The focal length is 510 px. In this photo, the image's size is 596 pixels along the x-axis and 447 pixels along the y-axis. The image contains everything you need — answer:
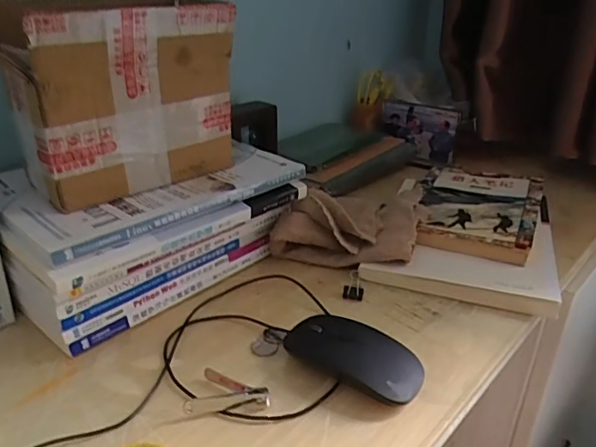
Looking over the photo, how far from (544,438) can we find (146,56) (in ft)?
3.75

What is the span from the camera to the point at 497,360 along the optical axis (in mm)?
411

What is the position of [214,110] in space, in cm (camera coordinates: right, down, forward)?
(-7.8, -10.6, 47.4)

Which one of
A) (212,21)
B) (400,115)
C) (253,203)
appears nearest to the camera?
(212,21)

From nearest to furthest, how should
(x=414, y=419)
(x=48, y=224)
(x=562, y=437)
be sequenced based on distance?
1. (x=414, y=419)
2. (x=48, y=224)
3. (x=562, y=437)

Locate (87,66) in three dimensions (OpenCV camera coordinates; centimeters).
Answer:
(-15.8, -11.7, 38.0)

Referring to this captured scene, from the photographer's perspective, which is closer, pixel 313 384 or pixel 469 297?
pixel 313 384

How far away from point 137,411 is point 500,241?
15.01 inches

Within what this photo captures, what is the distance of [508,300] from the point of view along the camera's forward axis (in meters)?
0.47

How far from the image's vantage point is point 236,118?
64.6 centimetres

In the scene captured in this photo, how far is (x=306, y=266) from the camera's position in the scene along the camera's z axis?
1.746 feet

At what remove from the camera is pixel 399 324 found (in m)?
0.45

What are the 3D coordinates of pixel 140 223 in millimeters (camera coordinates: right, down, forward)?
(-125, 0, 401)

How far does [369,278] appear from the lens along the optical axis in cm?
51.0

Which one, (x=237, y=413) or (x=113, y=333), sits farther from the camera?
(x=113, y=333)

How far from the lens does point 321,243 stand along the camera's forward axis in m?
0.54

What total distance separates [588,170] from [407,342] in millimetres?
462

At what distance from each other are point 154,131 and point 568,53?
0.72 metres

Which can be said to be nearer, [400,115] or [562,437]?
[400,115]

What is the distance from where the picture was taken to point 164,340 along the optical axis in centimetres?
42.7

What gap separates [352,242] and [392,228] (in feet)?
0.16

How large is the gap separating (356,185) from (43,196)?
0.42 metres

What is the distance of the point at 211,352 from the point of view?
415 millimetres
